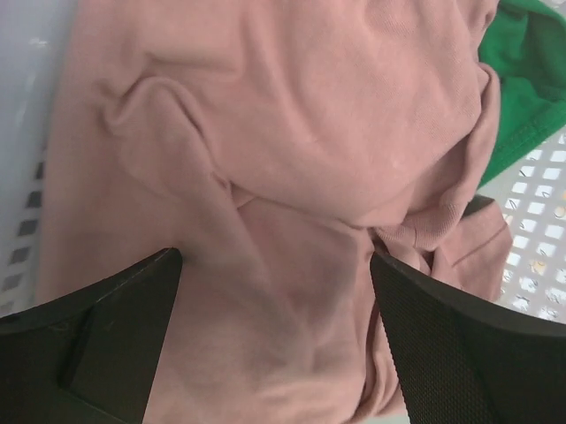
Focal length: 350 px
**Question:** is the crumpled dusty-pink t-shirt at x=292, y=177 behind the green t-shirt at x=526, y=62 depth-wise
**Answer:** No.

